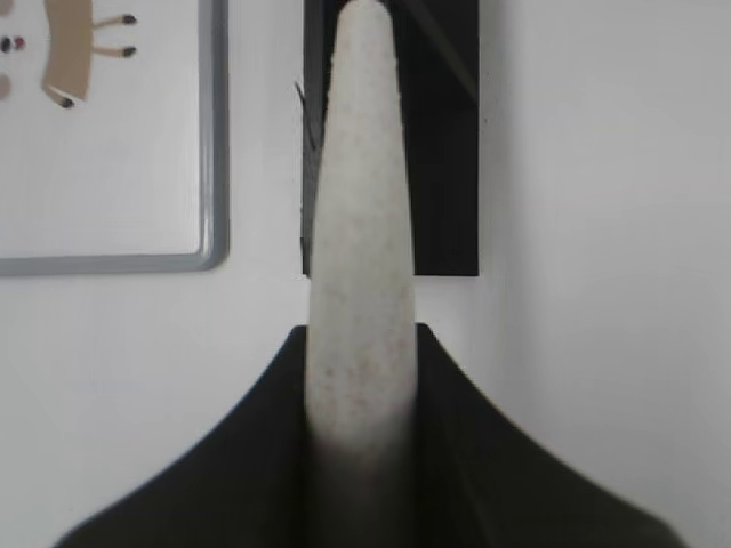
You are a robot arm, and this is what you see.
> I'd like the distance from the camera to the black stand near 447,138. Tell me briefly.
It's 24.4 centimetres away.
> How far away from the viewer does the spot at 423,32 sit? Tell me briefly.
About 16.9 centimetres from the camera.
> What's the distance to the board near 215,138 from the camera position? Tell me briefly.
The camera is 25.6 centimetres from the board near 215,138.
